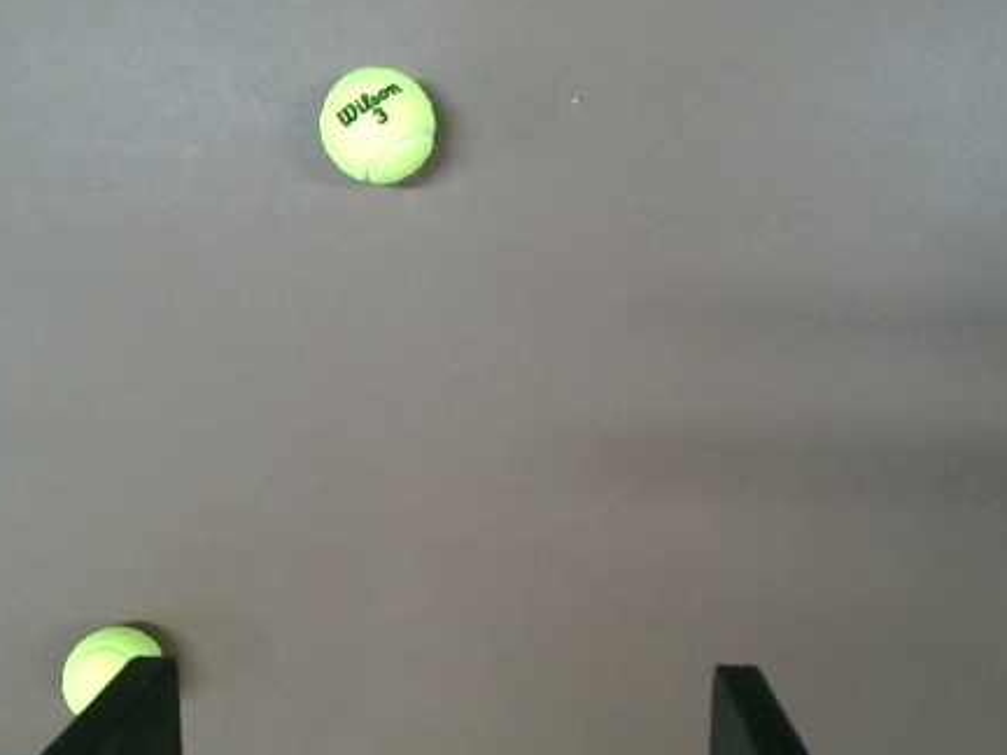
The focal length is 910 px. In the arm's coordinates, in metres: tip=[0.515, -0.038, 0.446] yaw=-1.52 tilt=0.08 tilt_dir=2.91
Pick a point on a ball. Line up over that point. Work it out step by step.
Ball: pixel (381, 113)
Going straight down, the gripper lands at: (504, 354)
Offset right in the image ≈ -0.067 m
Offset up in the image ≈ 0.152 m
Image right, in the arm's axes = (cos(yaw), sin(yaw)) = (cos(-1.52), sin(-1.52)) = (0.051, -0.999)
Image up, in the arm's axes = (-sin(yaw), cos(yaw)) = (0.999, 0.051)
Move = offset right * image right + offset up * image up = -0.067 * (0.051, -0.999) + 0.152 * (0.999, 0.051) = (0.148, 0.075) m
Target = tip + move = (0.515, -0.038) + (0.148, 0.075) = (0.663, 0.037) m
Distance to move = sqrt(0.148^2 + 0.075^2) = 0.166 m
Lined up to begin with (within 0.02 m)? 0.166 >= 0.02, so no
